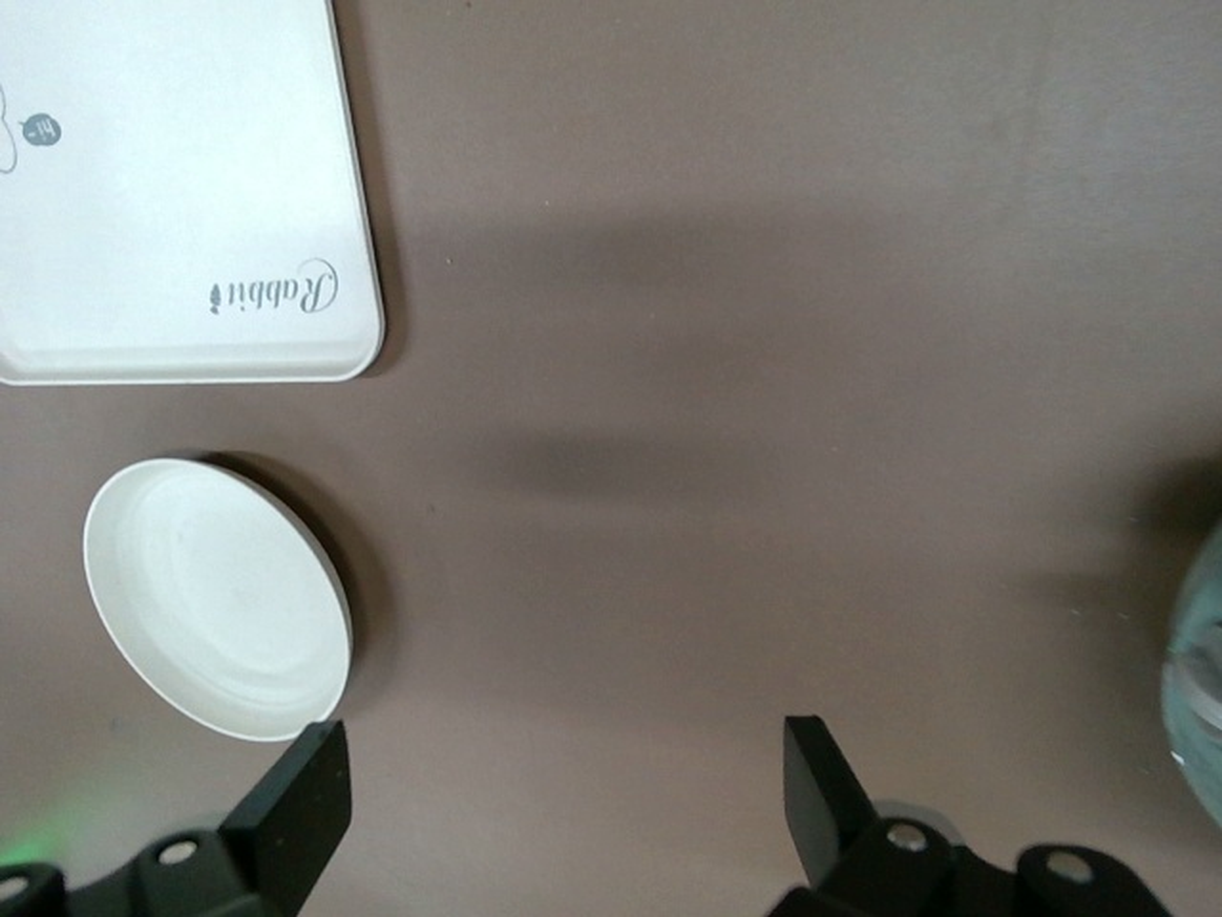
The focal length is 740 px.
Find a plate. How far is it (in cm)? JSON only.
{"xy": [218, 593], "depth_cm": 48.2}
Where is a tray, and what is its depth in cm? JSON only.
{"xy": [184, 228], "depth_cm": 39.5}
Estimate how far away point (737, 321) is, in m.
0.33
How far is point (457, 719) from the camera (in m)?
0.46
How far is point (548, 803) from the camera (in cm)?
46.3
